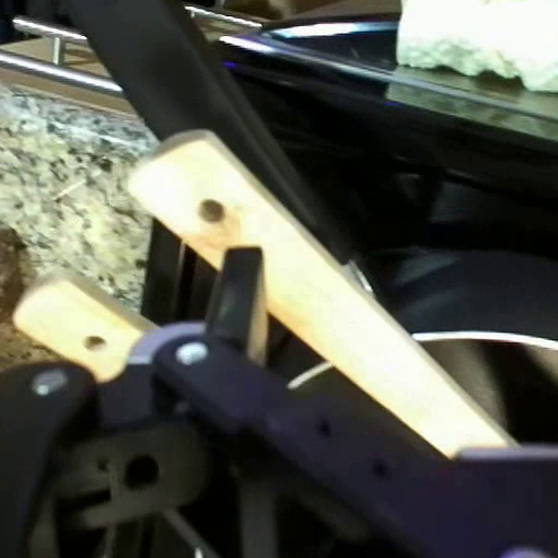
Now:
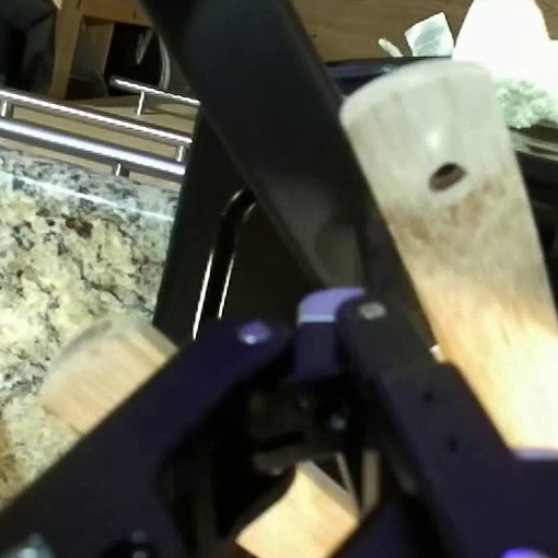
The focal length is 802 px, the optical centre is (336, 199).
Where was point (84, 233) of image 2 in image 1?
[106, 168]
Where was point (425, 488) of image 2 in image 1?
on the gripper
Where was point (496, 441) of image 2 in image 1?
on the gripper
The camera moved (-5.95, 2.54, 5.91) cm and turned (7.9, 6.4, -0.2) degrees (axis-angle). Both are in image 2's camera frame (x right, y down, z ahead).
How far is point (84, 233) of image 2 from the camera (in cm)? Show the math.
In image 1: (106, 168)
Lens distortion: small
Corrected for the turn = (106, 168) rotated by (-7.9, -6.4, 0.2) degrees = (4, 279)
Shift in x = 4 − 84 = -80 px
Pixels from centre = 4 − 336 = -332 px
Depth = (focal length × move right − pixels from centre × move ahead) / shift = (802 × (-5.95) − (-332) × 5.91) / (-80) = (-4771.9 − (-1962.12)) / (-80) = -2809.78 / (-80) = 35.1 cm
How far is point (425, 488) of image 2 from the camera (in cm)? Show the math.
In image 1: it moves with the camera, so can't triangulate
Depth ≈ 8.1 cm
